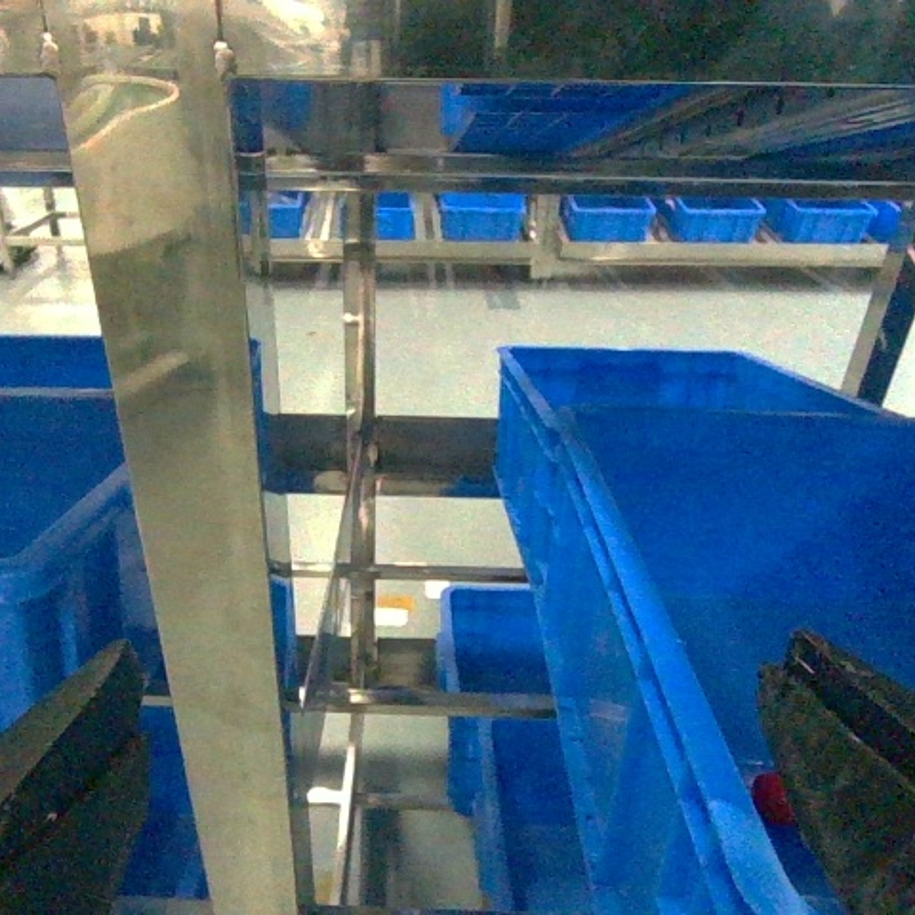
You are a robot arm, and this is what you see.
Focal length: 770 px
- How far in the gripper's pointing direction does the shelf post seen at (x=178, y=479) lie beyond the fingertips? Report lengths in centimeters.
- 10.8 cm.
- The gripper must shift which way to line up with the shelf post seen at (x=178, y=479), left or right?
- Left.
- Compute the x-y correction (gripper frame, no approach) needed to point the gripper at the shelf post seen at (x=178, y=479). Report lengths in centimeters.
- 6.7 cm left, 3.9 cm down.
